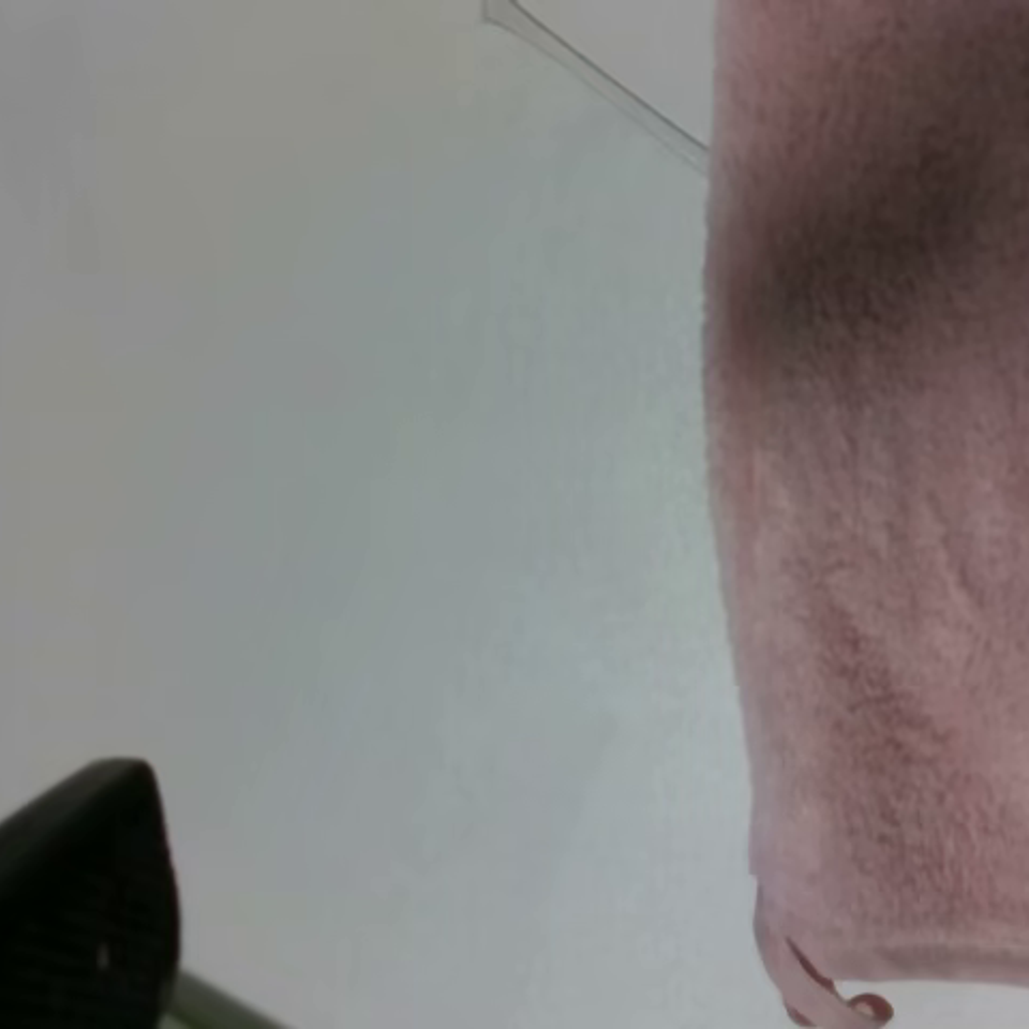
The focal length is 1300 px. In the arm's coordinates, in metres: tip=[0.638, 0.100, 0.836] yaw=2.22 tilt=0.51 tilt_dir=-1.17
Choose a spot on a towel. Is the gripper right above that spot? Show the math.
Towel: at (1019, 251)
Where the gripper would land: (923, 603)
Gap right in the image ≈ 0.010 m
Gap up in the image ≈ 0.050 m
Image right, in the arm's axes = (cos(yaw), sin(yaw)) = (cos(2.22), sin(2.22)) = (-0.605, 0.797)
Image up, in the arm's axes = (-sin(yaw), cos(yaw)) = (-0.797, -0.605)
Move = gap right × image right + gap up × image up = 0.010 × (-0.605, 0.797) + 0.050 × (-0.797, -0.605) = (-0.046, -0.022) m
New position = tip + move = (0.638, 0.100) + (-0.046, -0.022) = (0.592, 0.078) m
Length of the move = √((-0.046)² + (-0.022)²) = 0.051 m
Lined up (within 0.02 m)? 0.051 ≥ 0.02, so no
